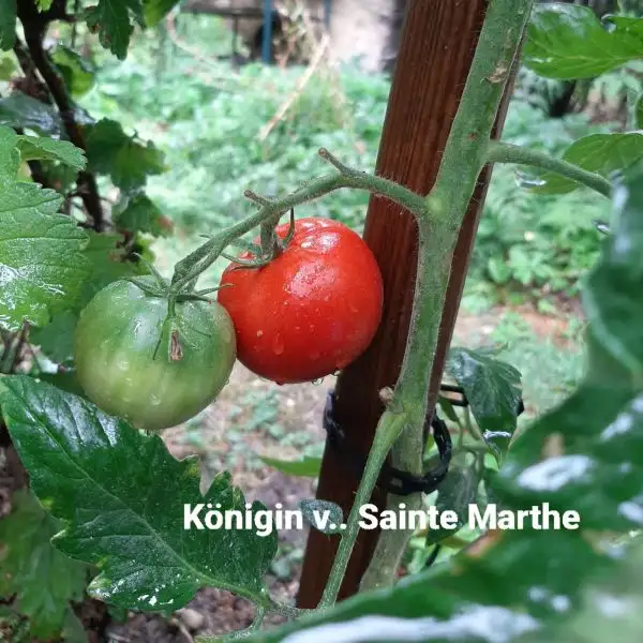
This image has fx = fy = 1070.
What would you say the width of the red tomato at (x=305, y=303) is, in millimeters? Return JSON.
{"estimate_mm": 66}
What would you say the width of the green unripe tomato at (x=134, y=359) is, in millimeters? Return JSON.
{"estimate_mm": 57}
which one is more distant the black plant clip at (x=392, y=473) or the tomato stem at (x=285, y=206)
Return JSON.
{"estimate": "black plant clip"}
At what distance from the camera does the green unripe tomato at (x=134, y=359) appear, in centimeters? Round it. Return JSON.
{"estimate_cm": 38}
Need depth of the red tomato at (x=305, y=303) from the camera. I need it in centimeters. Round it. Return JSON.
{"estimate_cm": 41}
